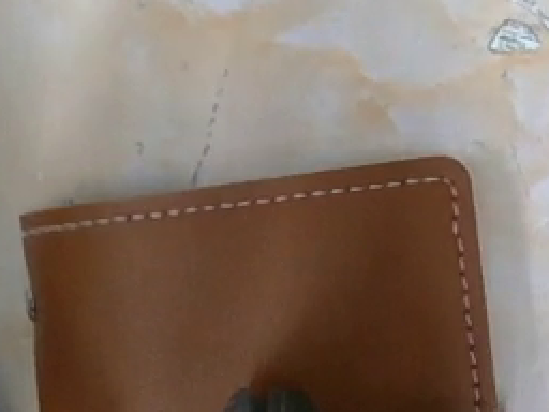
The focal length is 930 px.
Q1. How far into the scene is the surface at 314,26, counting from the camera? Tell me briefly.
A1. Roughly 16.3 cm.

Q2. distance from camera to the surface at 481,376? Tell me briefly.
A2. The camera is 15.1 cm from the surface at 481,376.

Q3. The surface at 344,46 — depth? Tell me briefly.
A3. Somewhere near 16.2 cm.

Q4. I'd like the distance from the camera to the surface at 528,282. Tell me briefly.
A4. About 15.5 cm from the camera.

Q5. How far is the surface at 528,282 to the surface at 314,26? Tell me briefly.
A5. Roughly 5.7 cm.

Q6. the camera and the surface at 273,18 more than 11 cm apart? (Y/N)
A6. Y.

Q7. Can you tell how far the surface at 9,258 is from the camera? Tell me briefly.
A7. The depth is 17.7 cm.

